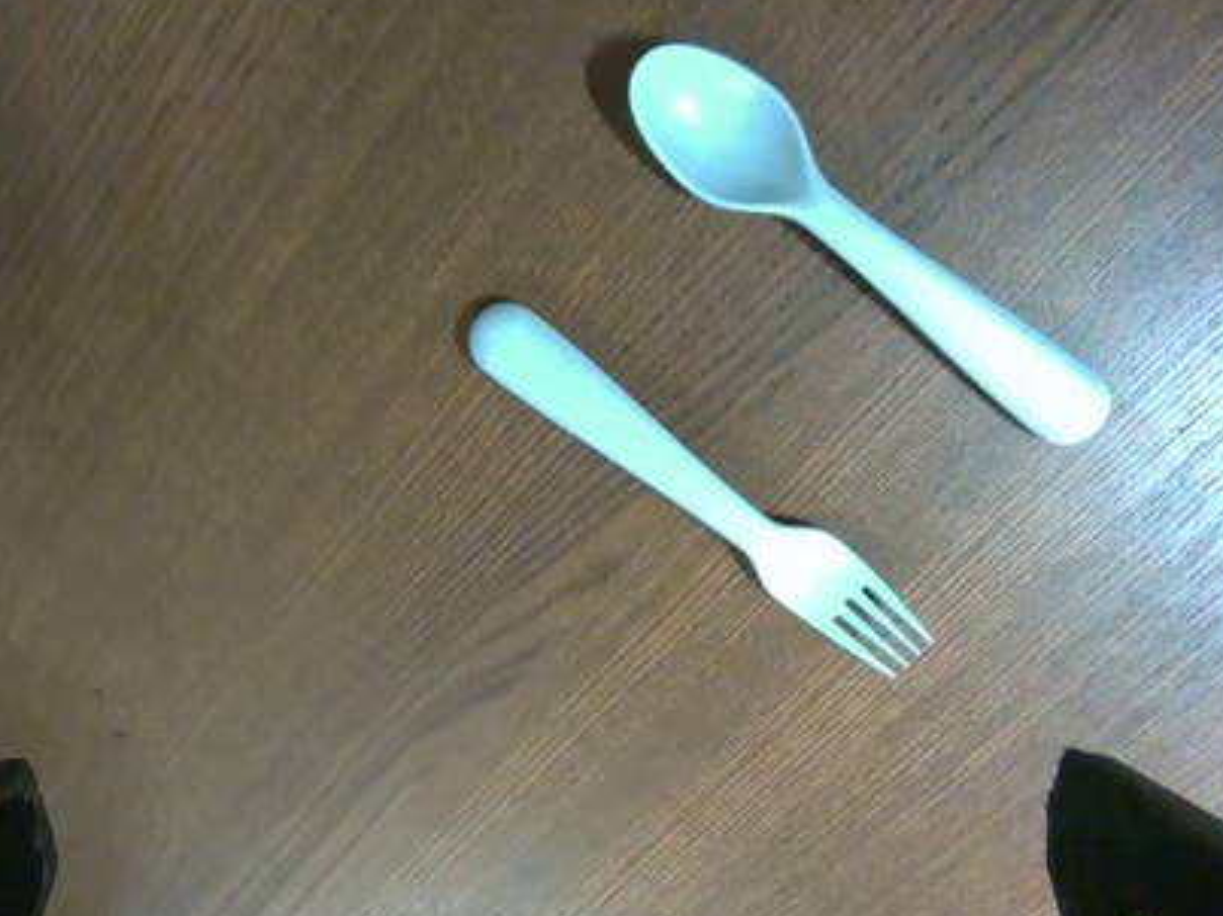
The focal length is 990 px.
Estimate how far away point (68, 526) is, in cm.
32.1
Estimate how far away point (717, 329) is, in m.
0.283
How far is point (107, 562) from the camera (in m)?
0.323
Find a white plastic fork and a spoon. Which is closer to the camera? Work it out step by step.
White plastic fork: pixel (811, 568), depth ≈ 29.2 cm
Spoon: pixel (717, 119), depth ≈ 25.9 cm
Compare the depths: 25.9 < 29.2
Closer to the camera: spoon
